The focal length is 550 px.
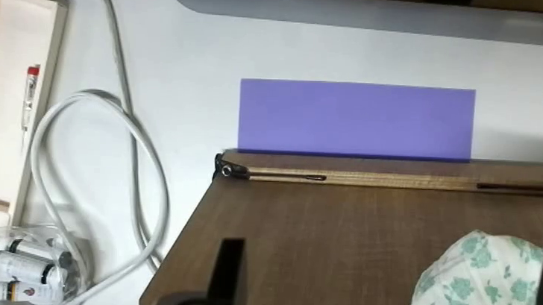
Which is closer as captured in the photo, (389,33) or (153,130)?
(389,33)

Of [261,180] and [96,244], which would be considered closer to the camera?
[261,180]

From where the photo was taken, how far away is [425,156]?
1.962 ft

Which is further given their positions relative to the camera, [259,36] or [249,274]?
[259,36]

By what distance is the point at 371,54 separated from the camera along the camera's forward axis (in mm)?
607

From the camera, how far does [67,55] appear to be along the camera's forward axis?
0.665m

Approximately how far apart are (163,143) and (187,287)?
10.39 inches

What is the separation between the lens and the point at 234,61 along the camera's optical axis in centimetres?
63.3

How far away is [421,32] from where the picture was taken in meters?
0.598

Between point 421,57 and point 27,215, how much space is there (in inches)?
19.59

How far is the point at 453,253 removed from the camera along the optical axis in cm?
36.4

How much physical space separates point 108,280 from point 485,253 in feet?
1.512

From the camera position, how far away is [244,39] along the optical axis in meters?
0.630

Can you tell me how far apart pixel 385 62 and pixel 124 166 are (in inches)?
12.81

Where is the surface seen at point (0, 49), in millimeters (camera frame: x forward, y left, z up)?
(672, 318, 120)

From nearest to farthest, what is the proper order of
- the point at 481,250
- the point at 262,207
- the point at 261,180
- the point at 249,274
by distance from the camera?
the point at 481,250 < the point at 249,274 < the point at 262,207 < the point at 261,180

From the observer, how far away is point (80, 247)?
668mm

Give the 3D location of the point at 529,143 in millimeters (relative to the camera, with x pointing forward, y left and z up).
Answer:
(580, -277, 10)

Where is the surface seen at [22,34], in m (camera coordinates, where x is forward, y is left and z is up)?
(0.667, 0.290, 0.136)

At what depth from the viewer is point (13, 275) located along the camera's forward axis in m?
0.624

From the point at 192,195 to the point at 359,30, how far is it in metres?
0.267

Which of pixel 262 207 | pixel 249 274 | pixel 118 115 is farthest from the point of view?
pixel 118 115

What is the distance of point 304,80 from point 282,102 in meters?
0.035
